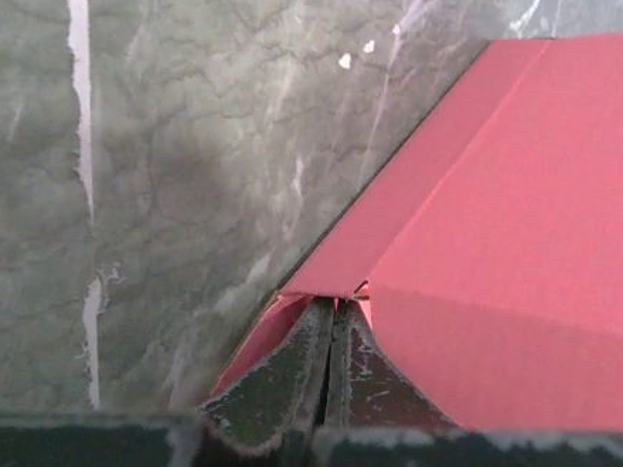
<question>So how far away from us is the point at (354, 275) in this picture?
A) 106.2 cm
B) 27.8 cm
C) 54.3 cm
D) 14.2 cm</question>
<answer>D</answer>
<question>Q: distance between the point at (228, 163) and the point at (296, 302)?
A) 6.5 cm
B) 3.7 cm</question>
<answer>B</answer>
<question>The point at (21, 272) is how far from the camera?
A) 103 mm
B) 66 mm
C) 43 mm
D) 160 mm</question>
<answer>A</answer>
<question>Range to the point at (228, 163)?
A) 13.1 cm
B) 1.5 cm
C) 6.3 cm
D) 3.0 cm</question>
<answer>A</answer>
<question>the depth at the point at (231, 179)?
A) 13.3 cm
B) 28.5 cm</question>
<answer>A</answer>
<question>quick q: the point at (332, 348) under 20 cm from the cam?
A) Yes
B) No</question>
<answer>A</answer>
